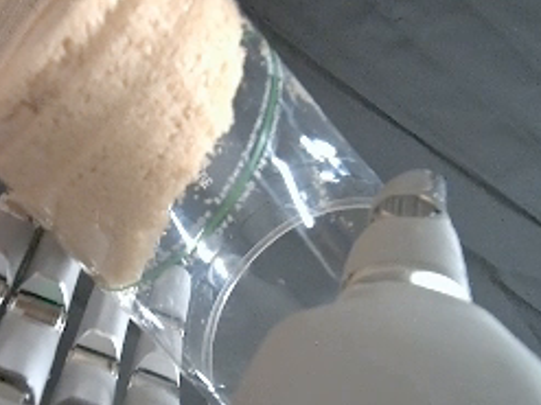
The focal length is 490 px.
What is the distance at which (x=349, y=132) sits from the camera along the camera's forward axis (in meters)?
0.700

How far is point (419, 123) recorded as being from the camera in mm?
741

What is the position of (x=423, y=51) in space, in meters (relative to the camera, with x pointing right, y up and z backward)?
(0.183, 0.172, -0.751)

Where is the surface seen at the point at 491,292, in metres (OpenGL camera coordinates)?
(0.291, -0.122, -0.765)

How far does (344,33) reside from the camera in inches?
27.93

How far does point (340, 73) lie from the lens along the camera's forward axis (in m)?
0.703

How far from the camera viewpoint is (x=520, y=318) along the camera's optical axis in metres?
0.780

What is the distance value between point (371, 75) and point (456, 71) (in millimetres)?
121

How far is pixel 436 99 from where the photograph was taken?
2.471 feet

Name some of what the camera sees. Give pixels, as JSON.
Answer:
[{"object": "sugar", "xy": [97, 114]}]

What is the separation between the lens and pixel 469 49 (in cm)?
77.7

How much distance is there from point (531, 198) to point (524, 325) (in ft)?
0.534

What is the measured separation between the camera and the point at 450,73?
2.504ft
